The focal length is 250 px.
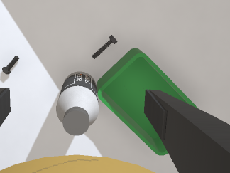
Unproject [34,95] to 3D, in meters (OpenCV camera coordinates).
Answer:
(-0.133, 0.015, 0.406)

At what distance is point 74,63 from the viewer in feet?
1.305

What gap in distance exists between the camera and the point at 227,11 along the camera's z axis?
1.310 ft

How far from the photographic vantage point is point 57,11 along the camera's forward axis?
1.216 feet

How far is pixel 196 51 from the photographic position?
41.3 cm

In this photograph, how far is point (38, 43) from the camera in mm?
382

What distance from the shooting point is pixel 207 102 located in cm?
44.0

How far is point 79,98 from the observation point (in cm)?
30.5

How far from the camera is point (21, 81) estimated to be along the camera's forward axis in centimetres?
39.7

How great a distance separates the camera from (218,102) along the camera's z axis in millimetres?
442
